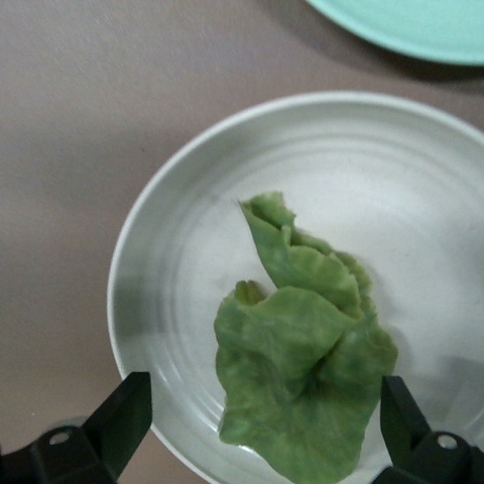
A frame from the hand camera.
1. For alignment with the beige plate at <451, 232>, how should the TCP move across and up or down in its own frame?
Shift 78 mm right and 68 mm up.
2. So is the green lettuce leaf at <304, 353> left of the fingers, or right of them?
Right, I think.
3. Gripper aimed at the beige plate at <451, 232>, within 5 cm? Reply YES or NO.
NO.
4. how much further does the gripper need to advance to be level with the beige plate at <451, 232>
That'd be 6 mm.
